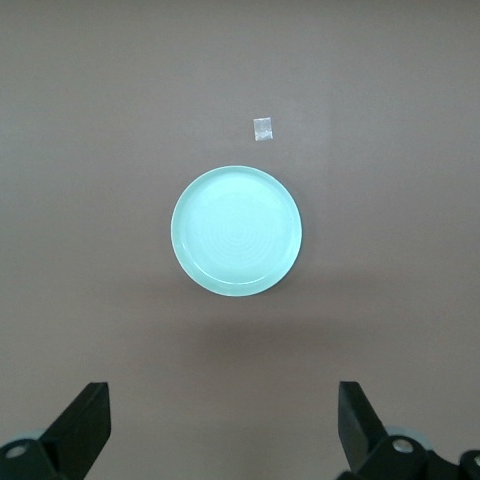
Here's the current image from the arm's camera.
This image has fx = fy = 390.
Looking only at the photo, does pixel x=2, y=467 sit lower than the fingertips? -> yes
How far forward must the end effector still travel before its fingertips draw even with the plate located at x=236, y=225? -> 39.7 centimeters
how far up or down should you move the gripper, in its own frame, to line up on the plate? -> 5.5 centimeters up
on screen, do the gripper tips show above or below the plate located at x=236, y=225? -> below
